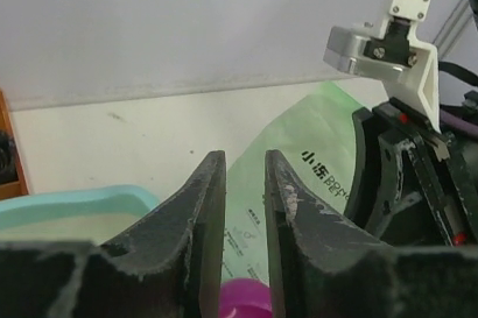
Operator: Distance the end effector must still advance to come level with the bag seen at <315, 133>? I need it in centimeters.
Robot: I'd say 19.0 cm.
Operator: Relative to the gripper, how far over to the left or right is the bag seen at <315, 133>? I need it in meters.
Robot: Best guess: 0.070 m to the right.
